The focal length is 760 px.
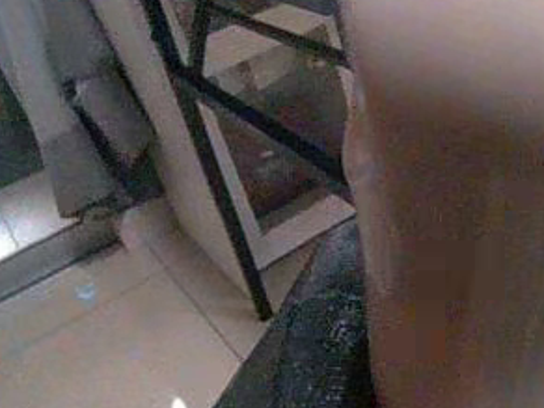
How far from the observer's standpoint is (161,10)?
100.2 centimetres

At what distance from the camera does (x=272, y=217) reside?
1283 millimetres

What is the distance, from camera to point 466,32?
5.8 cm

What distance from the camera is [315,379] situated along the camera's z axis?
6.4 centimetres

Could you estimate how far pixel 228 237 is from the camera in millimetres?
1196

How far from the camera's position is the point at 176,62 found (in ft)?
3.40

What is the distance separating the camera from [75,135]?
4.401 feet

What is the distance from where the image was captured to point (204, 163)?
3.661 feet

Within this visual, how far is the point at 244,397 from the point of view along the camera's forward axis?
67 millimetres
